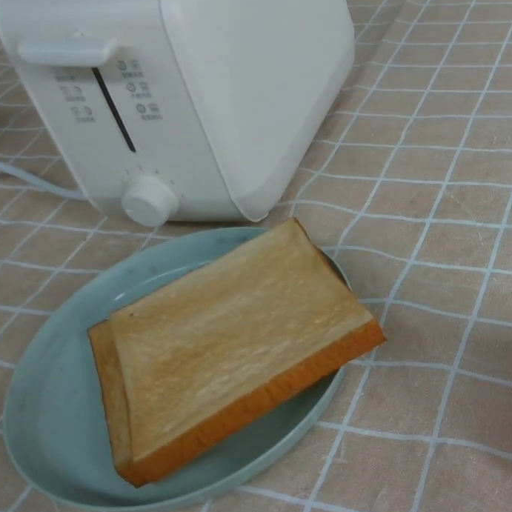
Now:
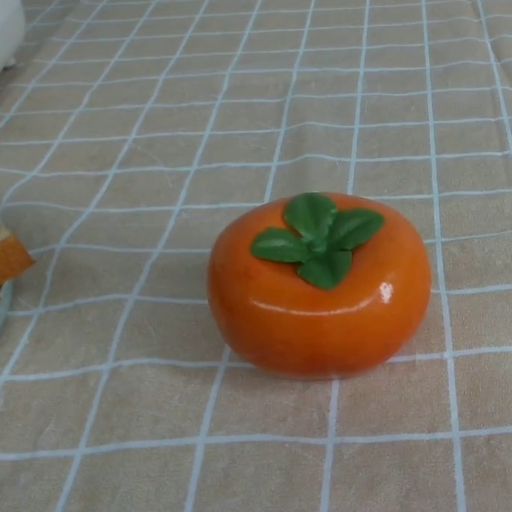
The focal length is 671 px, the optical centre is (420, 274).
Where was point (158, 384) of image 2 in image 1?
[478, 471]
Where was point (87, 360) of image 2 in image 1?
[414, 428]
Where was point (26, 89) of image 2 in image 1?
[351, 117]
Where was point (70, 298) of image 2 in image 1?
[397, 357]
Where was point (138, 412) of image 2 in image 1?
[460, 497]
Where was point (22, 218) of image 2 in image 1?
[355, 262]
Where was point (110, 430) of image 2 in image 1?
[436, 509]
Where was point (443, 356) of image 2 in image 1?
out of view
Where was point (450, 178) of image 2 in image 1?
out of view
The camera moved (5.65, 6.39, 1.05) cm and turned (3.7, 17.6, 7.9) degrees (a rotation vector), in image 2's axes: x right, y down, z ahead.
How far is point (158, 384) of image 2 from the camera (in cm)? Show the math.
In image 1: (478, 471)
Lens distortion: small
Without the rotation = (478, 471) rotated by (-3.7, -17.6, -7.9) degrees = (300, 527)
Shift in y = 527 − 384 = 143 px
Pixels from centre = 527 − 274 = 253 px
Depth = (focal length × move down − pixels from centre × move ahead) ÷ shift = (671 × 6.39 − 253 × 1.05) ÷ 143 = (4287.69 − 265.65) ÷ 143 = 4022.04 ÷ 143 = 28.1 cm
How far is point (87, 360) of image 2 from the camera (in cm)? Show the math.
In image 1: (414, 428)
Lens distortion: small
Without the rotation = (414, 428) rotated by (-3.7, -17.6, -7.9) degrees = (226, 497)
Shift in x = 226 − 87 = 139 px
Pixels from centre = 226 − 420 = -194 px
Depth = (focal length × move right − pixels from centre × move ahead) ÷ shift = (671 × 5.65 − (-194) × 1.05) ÷ 139 = (3791.15 − (-203.7)) ÷ 139 = 3994.85 ÷ 139 = 28.7 cm
